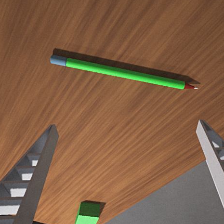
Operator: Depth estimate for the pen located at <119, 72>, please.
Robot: about 0.182 m
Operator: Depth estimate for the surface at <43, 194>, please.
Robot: about 0.336 m
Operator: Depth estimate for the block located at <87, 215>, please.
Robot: about 0.334 m
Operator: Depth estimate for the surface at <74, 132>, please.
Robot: about 0.243 m
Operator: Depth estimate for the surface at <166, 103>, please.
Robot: about 0.210 m
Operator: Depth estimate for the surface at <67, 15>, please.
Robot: about 0.161 m
